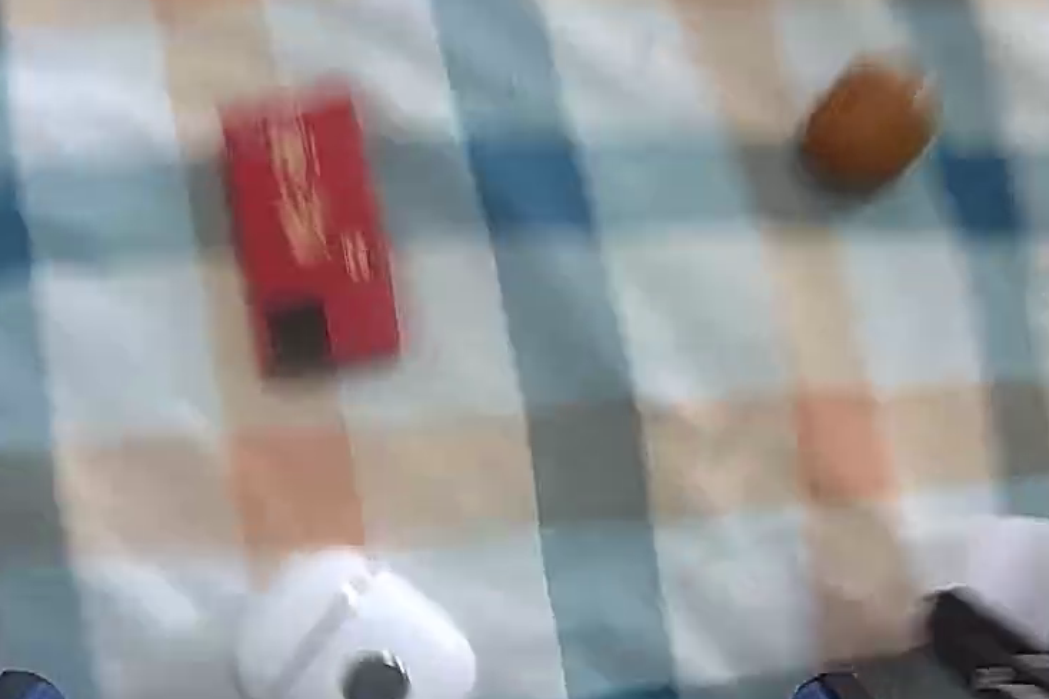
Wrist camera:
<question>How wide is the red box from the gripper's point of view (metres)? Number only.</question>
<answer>0.034</answer>
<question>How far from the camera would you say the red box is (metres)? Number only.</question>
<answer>0.202</answer>
